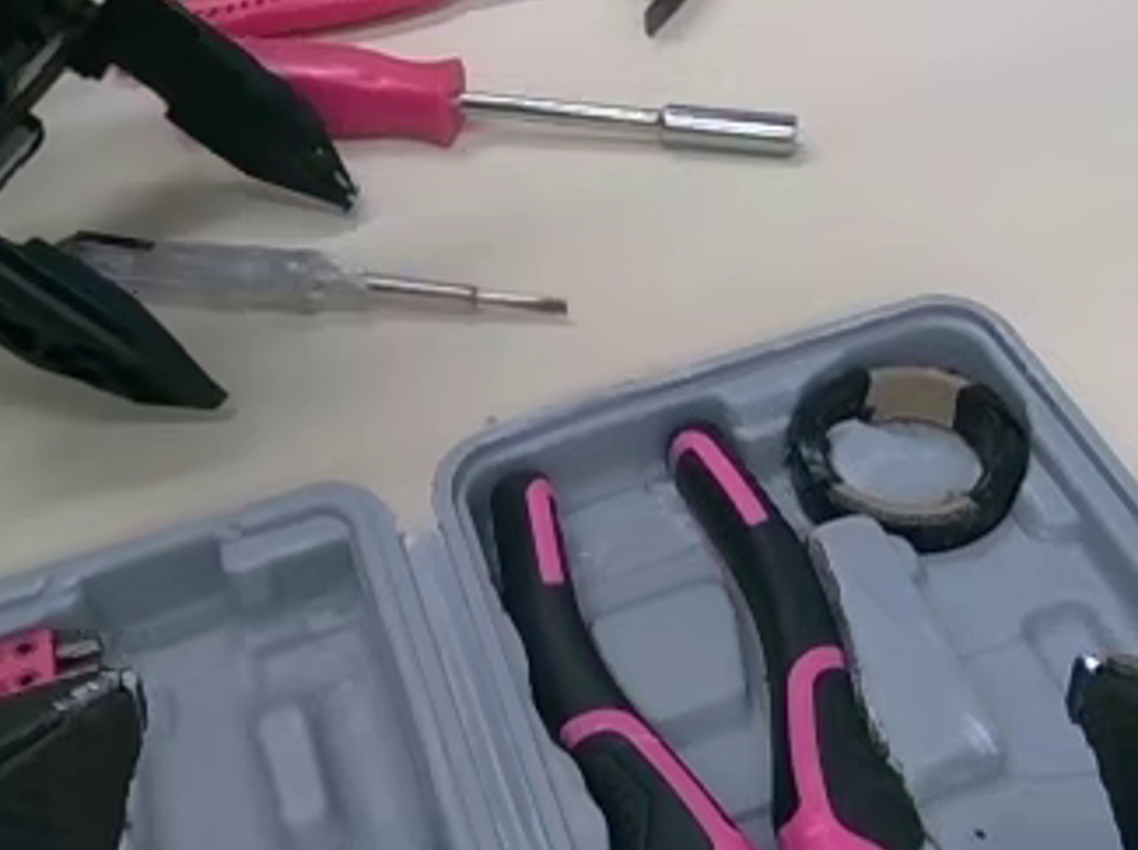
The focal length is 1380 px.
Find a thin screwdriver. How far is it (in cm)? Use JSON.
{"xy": [169, 274], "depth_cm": 34.1}
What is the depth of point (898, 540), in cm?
25.4
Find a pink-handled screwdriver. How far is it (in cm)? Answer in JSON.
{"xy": [365, 92], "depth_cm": 36.3}
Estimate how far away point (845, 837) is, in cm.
21.4
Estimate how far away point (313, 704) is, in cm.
25.2
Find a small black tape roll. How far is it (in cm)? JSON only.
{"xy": [933, 397], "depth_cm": 27.5}
